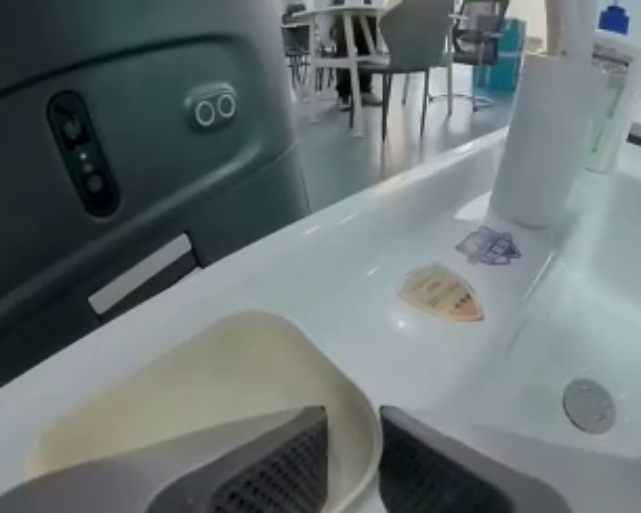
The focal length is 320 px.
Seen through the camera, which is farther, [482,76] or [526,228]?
[482,76]

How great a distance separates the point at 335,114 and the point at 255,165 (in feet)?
7.355

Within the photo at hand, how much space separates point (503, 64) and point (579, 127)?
11.854ft

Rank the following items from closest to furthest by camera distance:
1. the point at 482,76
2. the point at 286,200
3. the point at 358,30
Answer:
1. the point at 286,200
2. the point at 358,30
3. the point at 482,76

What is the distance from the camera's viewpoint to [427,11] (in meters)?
1.287

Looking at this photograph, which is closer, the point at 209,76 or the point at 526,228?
the point at 526,228

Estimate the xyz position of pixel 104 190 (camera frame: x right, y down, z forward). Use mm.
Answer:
(-157, -47, 206)

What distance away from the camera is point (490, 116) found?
7.048 feet

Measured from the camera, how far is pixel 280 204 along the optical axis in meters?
0.370

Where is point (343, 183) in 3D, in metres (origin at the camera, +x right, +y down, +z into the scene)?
(0.109, -0.350, 1.499)

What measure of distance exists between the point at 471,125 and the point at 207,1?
225.9 centimetres

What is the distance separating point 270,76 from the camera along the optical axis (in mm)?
303

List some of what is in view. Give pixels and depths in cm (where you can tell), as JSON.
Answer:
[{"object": "cream shallow dish", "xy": [167, 400]}, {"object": "white cup", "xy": [551, 129], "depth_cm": 16.0}]

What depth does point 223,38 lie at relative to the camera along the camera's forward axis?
241 mm

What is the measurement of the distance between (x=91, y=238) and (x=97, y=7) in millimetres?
159

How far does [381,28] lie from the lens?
49.73 inches

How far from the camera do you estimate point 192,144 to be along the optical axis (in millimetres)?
254

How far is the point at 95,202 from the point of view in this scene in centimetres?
20.3
